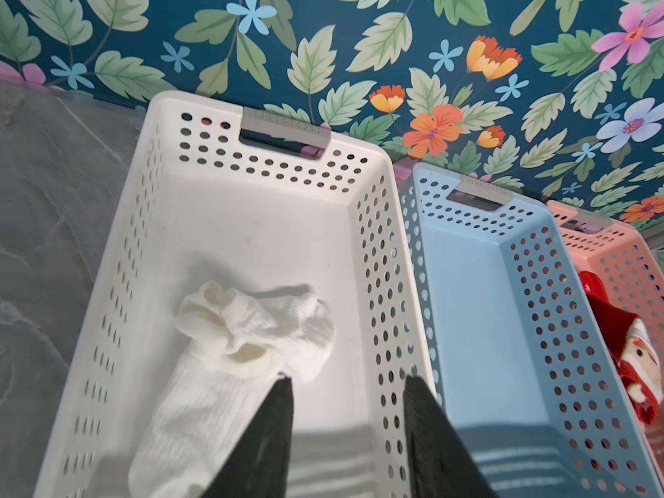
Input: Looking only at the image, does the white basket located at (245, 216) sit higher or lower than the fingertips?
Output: The white basket located at (245, 216) is higher in the image.
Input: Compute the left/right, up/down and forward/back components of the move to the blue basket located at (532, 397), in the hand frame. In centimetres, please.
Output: Shift 19.7 cm to the right, 24.8 cm down and 16.9 cm forward.
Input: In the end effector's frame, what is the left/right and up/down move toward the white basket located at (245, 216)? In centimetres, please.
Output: To line the gripper up with the white basket located at (245, 216) in its own frame, it should move 10.4 cm to the left and 5.9 cm down.
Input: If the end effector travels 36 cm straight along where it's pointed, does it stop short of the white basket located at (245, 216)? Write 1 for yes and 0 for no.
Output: 0
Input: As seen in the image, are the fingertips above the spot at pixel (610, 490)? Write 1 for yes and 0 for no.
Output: 1.
